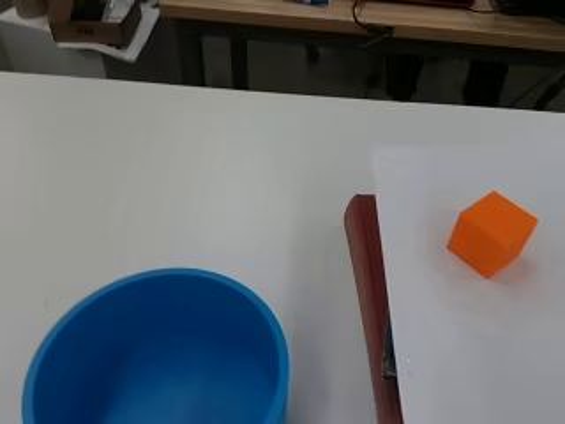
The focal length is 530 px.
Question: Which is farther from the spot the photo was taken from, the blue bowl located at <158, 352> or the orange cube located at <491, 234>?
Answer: the blue bowl

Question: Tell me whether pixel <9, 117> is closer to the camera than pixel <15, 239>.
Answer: no

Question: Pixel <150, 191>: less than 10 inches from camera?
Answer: no

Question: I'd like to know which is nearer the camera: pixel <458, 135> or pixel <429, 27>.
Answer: pixel <458, 135>

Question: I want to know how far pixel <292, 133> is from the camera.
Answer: 27.2 inches

